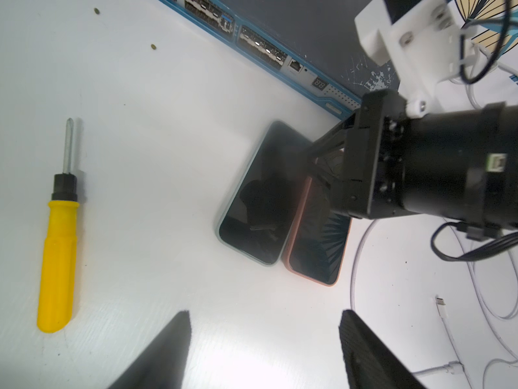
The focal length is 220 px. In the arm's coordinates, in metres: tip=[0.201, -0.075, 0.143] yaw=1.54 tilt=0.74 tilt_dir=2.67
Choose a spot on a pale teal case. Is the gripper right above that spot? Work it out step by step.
Pale teal case: at (257, 203)
Where the gripper would land: (215, 273)
Offset right in the picture ≈ 0.040 m
Offset up in the picture ≈ 0.066 m
Picture right, in the arm's axes = (cos(yaw), sin(yaw)) = (cos(1.54), sin(1.54)) = (0.031, 1.000)
Picture up, in the arm's axes = (-sin(yaw), cos(yaw)) = (-1.000, 0.031)
Move = offset right × picture right + offset up × picture up = 0.040 × (0.031, 1.000) + 0.066 × (-1.000, 0.031) = (-0.065, 0.042) m
Target = tip + move = (0.201, -0.075) + (-0.065, 0.042) = (0.136, -0.033) m
Distance to move = √((-0.065)² + 0.042²) = 0.077 m
Lined up (within 0.02 m)? 0.077 ≥ 0.02, so no
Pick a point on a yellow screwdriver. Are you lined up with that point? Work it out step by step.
Yellow screwdriver: at (56, 257)
Where the gripper would land: (215, 273)
Offset right in the picture ≈ -0.124 m
Offset up in the picture ≈ 0.018 m
Picture right, in the arm's axes = (cos(yaw), sin(yaw)) = (cos(1.54), sin(1.54)) = (0.031, 1.000)
Picture up, in the arm's axes = (-sin(yaw), cos(yaw)) = (-1.000, 0.031)
Move = offset right × picture right + offset up × picture up = -0.124 × (0.031, 1.000) + 0.018 × (-1.000, 0.031) = (-0.022, -0.123) m
Target = tip + move = (0.201, -0.075) + (-0.022, -0.123) = (0.179, -0.198) m
Distance to move = √((-0.022)² + (-0.123)²) = 0.125 m
Lined up (within 0.02 m)? 0.125 ≥ 0.02, so no
